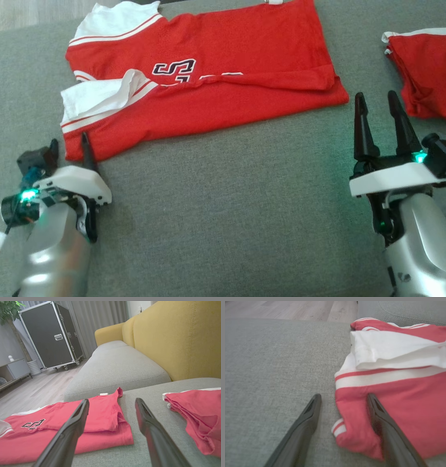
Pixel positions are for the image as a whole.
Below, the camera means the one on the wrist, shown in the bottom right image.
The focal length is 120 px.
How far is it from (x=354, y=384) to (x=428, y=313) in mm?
431

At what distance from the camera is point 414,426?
0.08 m

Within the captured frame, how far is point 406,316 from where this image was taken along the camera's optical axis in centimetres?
35.1

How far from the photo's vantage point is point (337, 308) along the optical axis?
3.587ft

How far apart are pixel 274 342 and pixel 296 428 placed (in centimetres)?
12.2

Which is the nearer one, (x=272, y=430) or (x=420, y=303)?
(x=272, y=430)

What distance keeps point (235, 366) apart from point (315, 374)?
0.263 ft

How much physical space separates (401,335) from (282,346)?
0.13 m

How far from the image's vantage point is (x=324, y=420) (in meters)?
0.09

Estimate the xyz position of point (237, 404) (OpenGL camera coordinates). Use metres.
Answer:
(-0.076, -0.016, -0.094)

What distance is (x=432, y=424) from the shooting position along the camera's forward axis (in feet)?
0.26

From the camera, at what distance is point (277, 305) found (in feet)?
3.60

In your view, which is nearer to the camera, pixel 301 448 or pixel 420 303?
pixel 301 448

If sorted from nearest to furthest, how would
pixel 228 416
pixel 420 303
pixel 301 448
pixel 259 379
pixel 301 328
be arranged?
1. pixel 301 448
2. pixel 228 416
3. pixel 259 379
4. pixel 301 328
5. pixel 420 303

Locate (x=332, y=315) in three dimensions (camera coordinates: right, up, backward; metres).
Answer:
(-0.021, 0.567, -0.997)

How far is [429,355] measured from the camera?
10.2 cm

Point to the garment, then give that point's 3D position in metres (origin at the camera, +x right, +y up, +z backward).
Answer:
(419,411), at (0.067, -0.022, -0.090)

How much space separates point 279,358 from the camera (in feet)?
0.42
